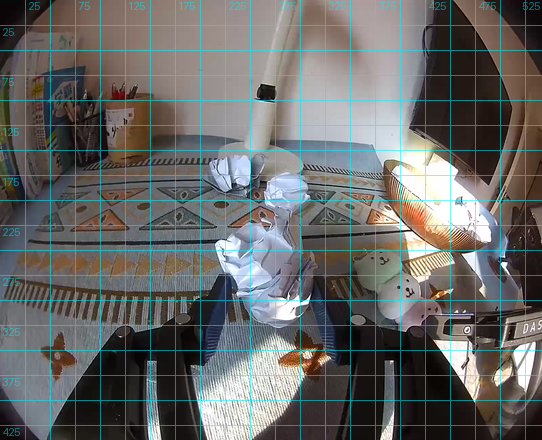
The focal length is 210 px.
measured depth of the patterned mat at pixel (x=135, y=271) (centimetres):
15.4
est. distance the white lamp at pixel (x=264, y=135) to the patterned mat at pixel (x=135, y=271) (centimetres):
31.2
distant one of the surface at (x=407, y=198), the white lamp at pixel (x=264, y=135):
white lamp at pixel (x=264, y=135)
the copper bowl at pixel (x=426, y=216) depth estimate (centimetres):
23.0
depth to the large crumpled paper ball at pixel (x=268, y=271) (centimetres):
8.9
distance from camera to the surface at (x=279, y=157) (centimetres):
36.9
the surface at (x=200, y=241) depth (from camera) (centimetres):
19.9
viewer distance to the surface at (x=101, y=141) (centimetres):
28.1
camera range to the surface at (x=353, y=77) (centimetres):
37.0
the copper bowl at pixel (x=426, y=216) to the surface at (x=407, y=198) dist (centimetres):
4.1
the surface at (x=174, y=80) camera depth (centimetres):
30.5
